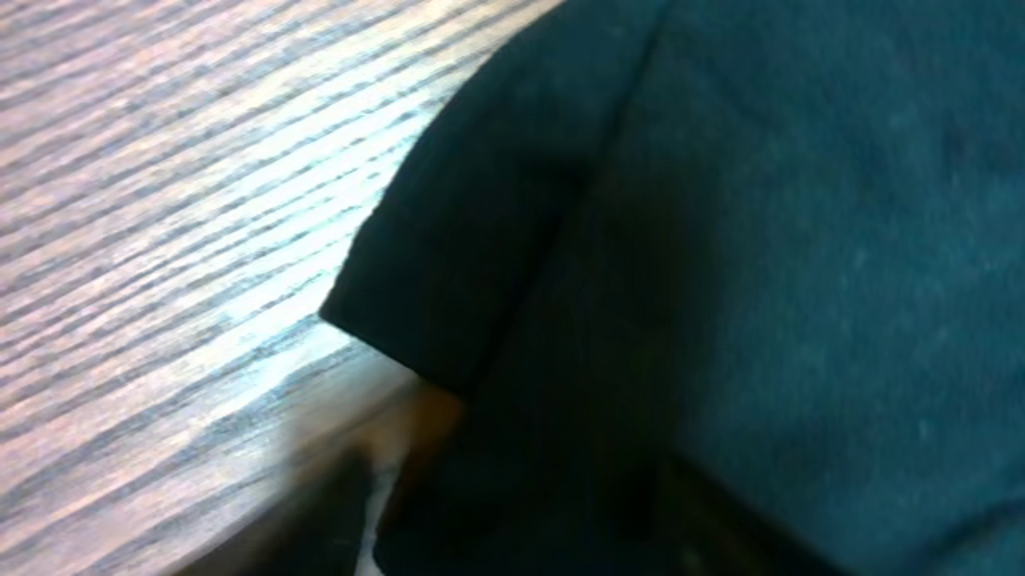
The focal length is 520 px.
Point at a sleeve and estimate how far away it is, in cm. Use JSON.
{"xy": [486, 191], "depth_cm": 9.3}
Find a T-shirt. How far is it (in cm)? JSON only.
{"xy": [689, 255], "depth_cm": 9.4}
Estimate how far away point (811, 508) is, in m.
0.099
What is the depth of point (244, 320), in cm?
9.5
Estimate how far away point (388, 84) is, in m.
0.094
